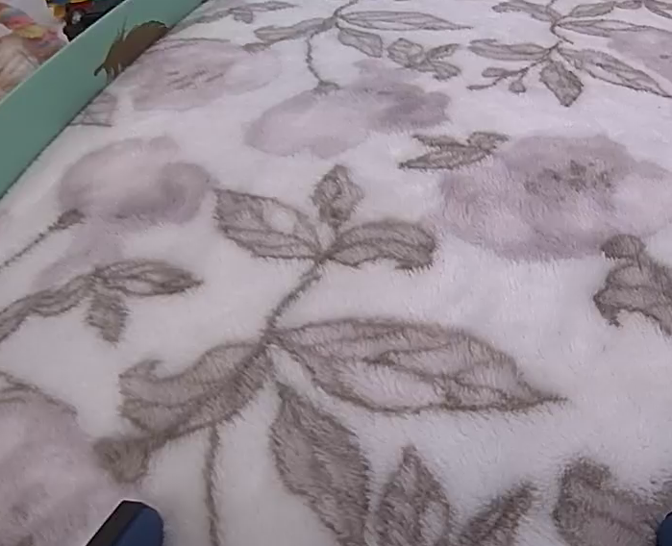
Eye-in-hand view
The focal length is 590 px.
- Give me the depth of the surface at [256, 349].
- 13.5 centimetres
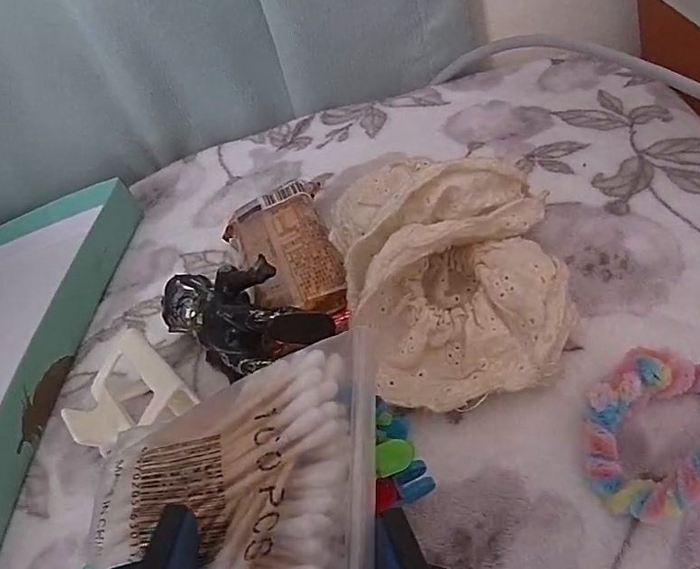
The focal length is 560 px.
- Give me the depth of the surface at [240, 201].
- 31.7 centimetres
